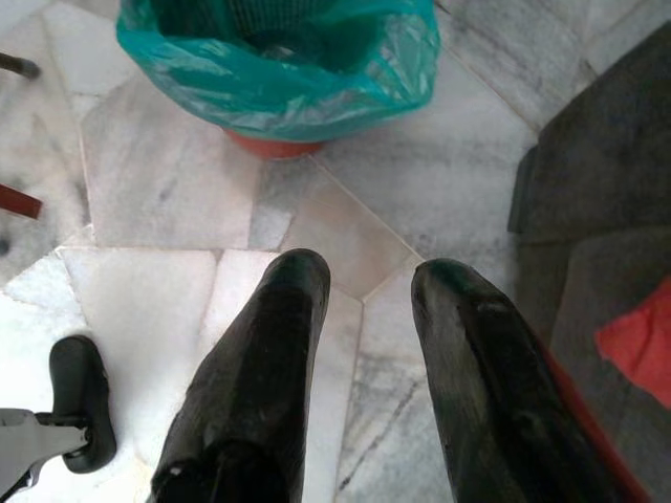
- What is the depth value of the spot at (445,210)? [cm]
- 68.5 centimeters
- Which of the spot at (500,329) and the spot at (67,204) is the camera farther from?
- the spot at (67,204)
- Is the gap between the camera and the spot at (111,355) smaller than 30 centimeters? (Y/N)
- N
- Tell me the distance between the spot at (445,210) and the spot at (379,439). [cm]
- 37.9 centimeters
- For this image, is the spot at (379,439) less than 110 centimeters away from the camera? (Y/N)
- Y
